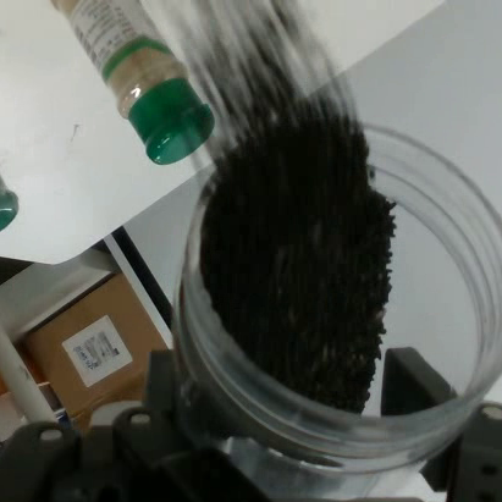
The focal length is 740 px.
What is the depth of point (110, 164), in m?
0.611
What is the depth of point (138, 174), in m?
0.668
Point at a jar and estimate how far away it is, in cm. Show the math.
Location: (120, 39)
Edges: (107, 86), (168, 49)
Size in the image = sqrt((168 - 107)^2 + (86 - 49)^2) = 71 px
Actual size: about 3.3 cm
Depth = focal length * actual size / size in the image = 740 * 3.3 / 71 = 34.4 cm
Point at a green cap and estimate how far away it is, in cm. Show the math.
Location: (169, 116)
Edges: (150, 89), (192, 151)
Size in the image = sqrt((192 - 150)^2 + (151 - 89)^2) = 75 px
Actual size: about 3.5 cm
Depth = focal length * actual size / size in the image = 740 * 3.5 / 75 = 34.5 cm
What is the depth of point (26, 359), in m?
1.388
